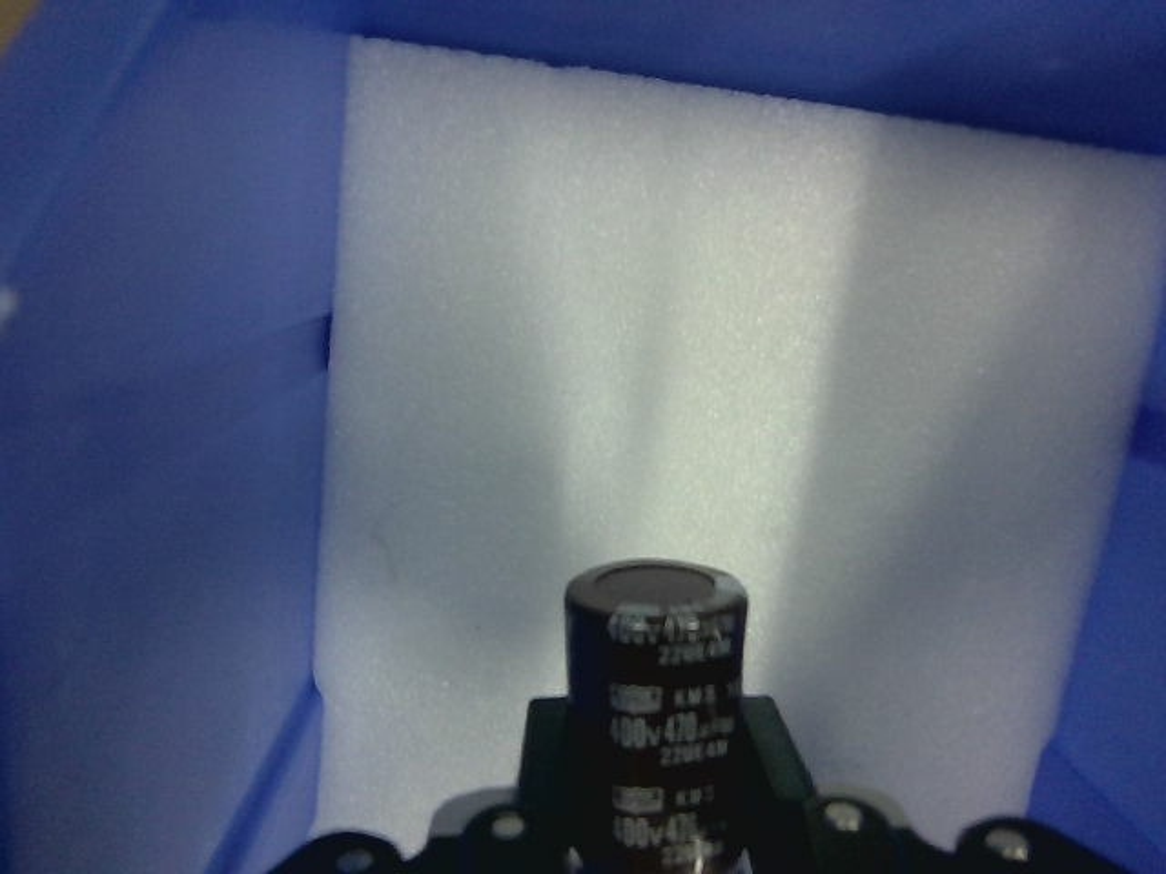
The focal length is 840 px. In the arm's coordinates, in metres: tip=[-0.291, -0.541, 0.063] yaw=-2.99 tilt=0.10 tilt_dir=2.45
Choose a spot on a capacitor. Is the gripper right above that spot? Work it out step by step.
Capacitor: at (653, 627)
Spot straight below the gripper: (651, 748)
Gap right in the picture ≈ -0.003 m
Gap up in the picture ≈ 0.033 m
Picture right, in the arm's axes = (cos(yaw), sin(yaw)) = (cos(-2.99), sin(-2.99)) = (-0.989, -0.151)
Picture up, in the arm's axes = (-sin(yaw), cos(yaw)) = (0.151, -0.989)
Move = gap right · picture right + gap up · picture up = -0.003 · (-0.989, -0.151) + 0.033 · (0.151, -0.989) = (0.008, -0.032) m
Goal = tip + move = (-0.291, -0.541) + (0.008, -0.032) = (-0.283, -0.573) m
Length of the move = √(0.008² + (-0.032)²) = 0.033 m
Lined up (within 0.02 m)? 0.033 ≥ 0.02, so no
